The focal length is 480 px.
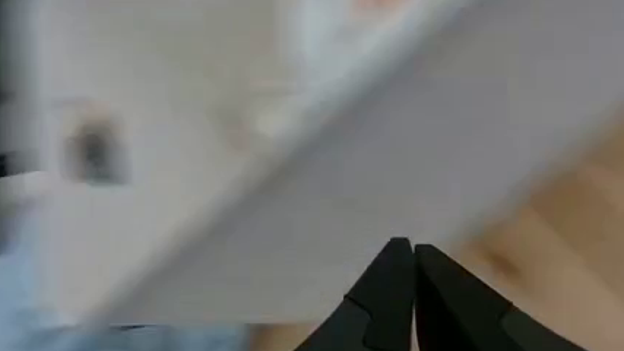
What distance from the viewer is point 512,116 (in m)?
0.224

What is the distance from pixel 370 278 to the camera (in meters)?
0.082

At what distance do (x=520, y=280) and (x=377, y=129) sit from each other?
0.615 feet

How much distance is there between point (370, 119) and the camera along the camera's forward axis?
0.182 meters

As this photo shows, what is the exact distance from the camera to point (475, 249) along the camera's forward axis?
0.332 meters

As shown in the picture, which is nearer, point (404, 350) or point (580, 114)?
point (404, 350)

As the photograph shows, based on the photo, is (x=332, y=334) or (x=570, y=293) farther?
(x=570, y=293)

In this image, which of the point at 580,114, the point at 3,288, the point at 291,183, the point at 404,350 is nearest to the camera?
the point at 404,350

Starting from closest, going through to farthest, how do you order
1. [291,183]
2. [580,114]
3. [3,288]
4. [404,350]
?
[404,350], [291,183], [580,114], [3,288]

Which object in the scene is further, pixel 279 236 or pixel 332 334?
pixel 279 236

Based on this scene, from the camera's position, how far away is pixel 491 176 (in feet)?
0.888

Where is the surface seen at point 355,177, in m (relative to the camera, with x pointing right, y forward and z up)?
(0.020, 0.209, -0.001)

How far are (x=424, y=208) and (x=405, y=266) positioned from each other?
0.591 ft

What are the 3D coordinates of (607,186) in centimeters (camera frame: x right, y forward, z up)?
(19.6, 29.3, -0.7)

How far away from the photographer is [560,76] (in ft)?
0.708

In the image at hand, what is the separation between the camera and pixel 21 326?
1.278 feet

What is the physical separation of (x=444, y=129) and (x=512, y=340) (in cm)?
15.8

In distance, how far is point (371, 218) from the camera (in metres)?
0.244

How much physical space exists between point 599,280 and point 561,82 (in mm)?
139

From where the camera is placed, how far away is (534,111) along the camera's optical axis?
231 millimetres

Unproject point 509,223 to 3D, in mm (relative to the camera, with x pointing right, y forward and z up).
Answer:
(141, 323, -34)
